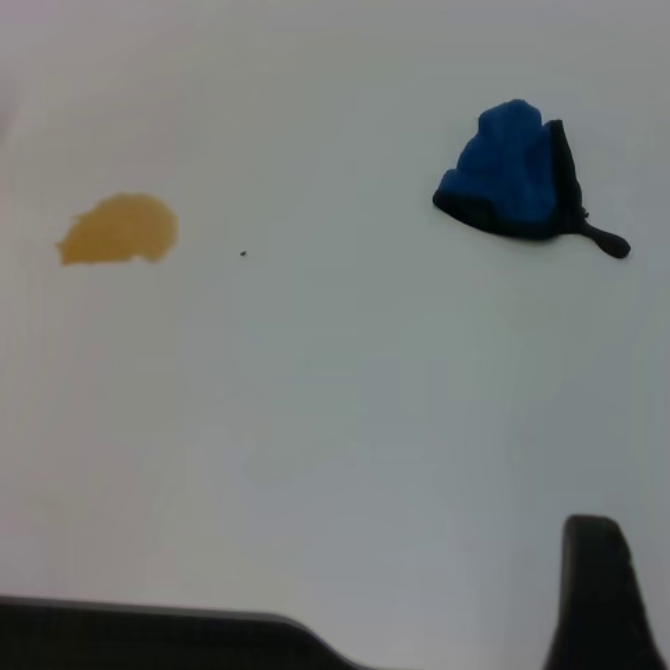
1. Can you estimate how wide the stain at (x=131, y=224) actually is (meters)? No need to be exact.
roughly 0.08 m
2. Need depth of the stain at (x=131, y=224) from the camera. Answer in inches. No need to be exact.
Looks like 24 in.
